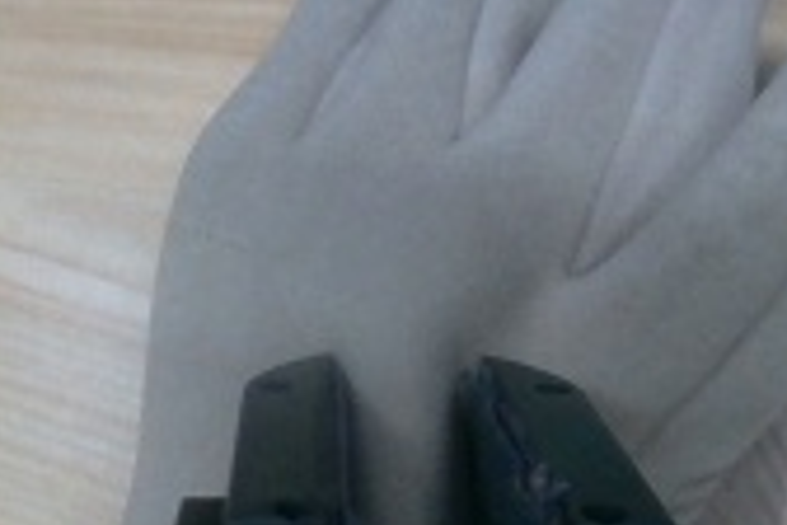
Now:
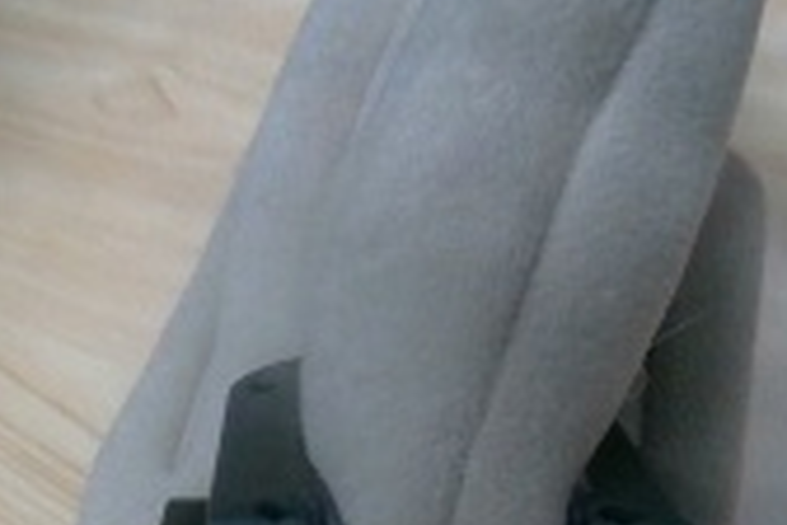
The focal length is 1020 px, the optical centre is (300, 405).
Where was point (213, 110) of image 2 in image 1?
out of view
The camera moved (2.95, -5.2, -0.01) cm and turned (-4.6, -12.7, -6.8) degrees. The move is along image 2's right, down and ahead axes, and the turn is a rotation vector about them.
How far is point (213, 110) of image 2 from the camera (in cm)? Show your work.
In image 1: out of view, so can't triangulate
Estimated depth ≈ 20.7 cm
